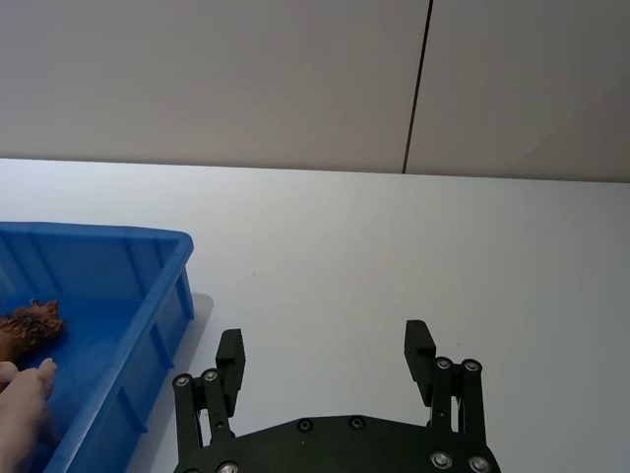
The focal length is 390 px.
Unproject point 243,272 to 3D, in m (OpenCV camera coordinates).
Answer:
(-0.066, 0.034, 0.366)

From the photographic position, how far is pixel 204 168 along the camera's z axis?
1.730ft

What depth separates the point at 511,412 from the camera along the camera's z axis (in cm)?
25.9

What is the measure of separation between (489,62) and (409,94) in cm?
9.4

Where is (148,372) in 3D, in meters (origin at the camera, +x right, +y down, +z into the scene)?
(-0.105, 0.086, 0.244)

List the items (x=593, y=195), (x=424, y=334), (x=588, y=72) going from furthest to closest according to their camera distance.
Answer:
(x=593, y=195)
(x=588, y=72)
(x=424, y=334)

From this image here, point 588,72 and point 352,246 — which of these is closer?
point 352,246

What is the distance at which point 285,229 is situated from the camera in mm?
421

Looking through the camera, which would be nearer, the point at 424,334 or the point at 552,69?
the point at 424,334

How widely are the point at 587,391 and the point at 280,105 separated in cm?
42.2

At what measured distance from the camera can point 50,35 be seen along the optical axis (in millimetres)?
455

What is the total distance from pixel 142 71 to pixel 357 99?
0.27 m

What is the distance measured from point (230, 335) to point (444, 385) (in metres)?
0.09

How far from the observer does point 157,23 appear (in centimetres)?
44.1

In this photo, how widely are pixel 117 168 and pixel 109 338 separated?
0.985 feet

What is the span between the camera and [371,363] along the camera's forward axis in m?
0.29

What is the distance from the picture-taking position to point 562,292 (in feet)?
1.16

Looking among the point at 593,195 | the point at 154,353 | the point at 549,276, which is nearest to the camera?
the point at 154,353

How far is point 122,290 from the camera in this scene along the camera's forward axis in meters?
0.32

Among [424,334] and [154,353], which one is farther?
[154,353]

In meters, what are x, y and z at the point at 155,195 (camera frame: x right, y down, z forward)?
(-0.192, -0.050, 0.470)

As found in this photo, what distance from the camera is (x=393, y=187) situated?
49.5cm

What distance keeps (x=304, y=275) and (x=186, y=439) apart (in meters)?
0.24
